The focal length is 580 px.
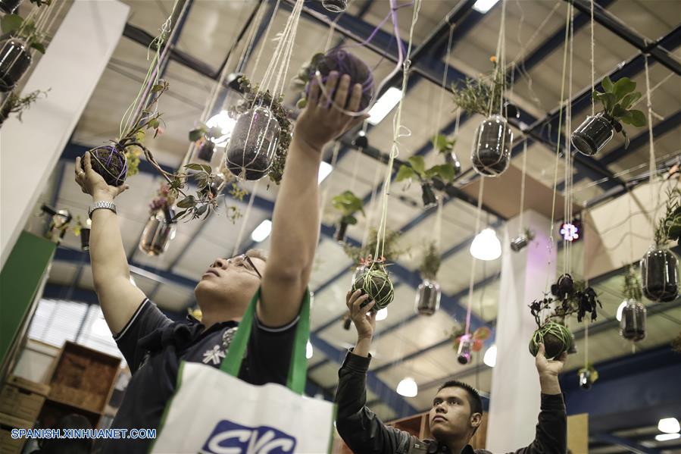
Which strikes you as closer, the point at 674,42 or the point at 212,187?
the point at 212,187

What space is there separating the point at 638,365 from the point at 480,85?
6.82m

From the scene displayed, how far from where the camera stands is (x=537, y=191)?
5582 mm

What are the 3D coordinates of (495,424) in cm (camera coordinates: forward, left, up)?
(495, -132, -168)

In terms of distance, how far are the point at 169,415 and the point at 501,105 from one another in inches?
114

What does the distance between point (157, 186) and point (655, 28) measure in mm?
7240

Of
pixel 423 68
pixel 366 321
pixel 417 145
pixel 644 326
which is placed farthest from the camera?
pixel 417 145

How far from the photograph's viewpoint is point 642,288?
310cm

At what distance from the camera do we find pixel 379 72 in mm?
6344

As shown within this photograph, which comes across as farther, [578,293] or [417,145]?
[417,145]

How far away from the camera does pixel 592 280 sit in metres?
5.51

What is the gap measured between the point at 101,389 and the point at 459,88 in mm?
4982

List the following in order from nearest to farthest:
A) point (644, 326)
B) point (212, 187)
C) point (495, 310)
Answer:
1. point (212, 187)
2. point (644, 326)
3. point (495, 310)

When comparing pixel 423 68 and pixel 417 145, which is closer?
pixel 423 68

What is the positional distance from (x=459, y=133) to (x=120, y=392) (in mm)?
6510

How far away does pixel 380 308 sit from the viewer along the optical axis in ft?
6.51

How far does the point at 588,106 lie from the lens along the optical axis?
19.4 feet

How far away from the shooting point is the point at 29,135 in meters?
3.91

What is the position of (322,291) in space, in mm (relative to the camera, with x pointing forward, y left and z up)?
(12164, 379, -1342)

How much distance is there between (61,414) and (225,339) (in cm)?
544

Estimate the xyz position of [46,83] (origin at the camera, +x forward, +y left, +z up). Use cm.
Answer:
(414, 208, 101)

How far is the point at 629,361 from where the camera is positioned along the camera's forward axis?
9.00 m

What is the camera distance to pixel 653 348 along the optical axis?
864cm
